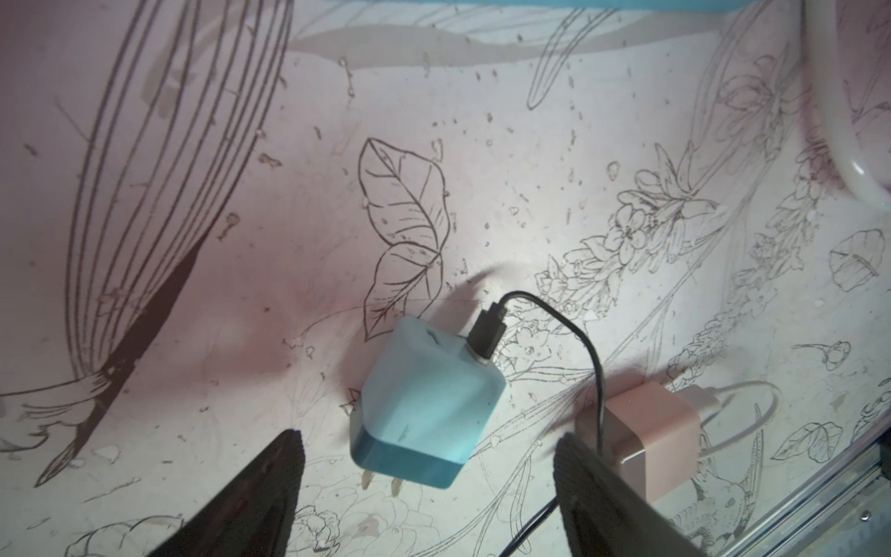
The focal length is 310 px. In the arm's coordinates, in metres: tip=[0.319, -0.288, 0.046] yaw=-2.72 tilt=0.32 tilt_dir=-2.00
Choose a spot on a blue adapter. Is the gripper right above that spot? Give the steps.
Blue adapter: pixel (424, 410)
Where the gripper would land: (425, 431)
Gap right in the picture ≈ 0.000 m
Gap up in the picture ≈ 0.007 m
Picture right, in the arm's axes = (cos(yaw), sin(yaw)) = (cos(-2.72), sin(-2.72)) = (-0.912, -0.409)
Picture up, in the arm's axes = (-sin(yaw), cos(yaw)) = (0.409, -0.912)
Move = gap right × picture right + gap up × picture up = 0.000 × (-0.912, -0.409) + 0.007 × (0.409, -0.912) = (0.003, -0.006) m
Goal = tip + move = (0.319, -0.288) + (0.003, -0.006) = (0.322, -0.294) m
Length of the move = √(0.003² + (-0.006)²) = 0.007 m
Lined up (within 0.02 m)? 0.007 < 0.02, so yes
